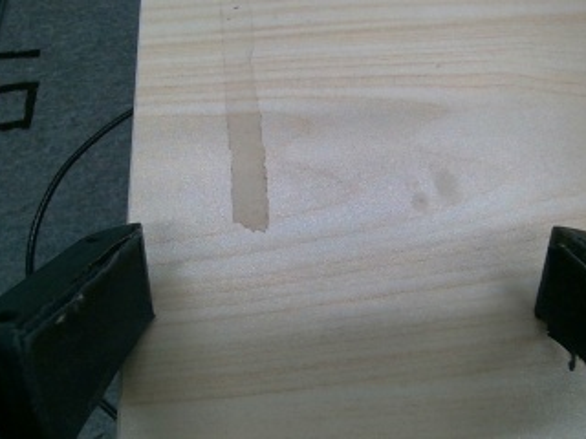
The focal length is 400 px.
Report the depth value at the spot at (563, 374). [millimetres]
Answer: It's roughly 89mm from the lens.
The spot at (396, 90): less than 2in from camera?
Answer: no
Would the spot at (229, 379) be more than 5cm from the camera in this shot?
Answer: yes
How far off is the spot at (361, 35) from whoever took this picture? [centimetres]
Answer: Its depth is about 12.3cm.
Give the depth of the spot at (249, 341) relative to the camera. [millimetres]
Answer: Approximately 95mm.
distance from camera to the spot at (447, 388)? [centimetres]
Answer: It's 9.0cm away.
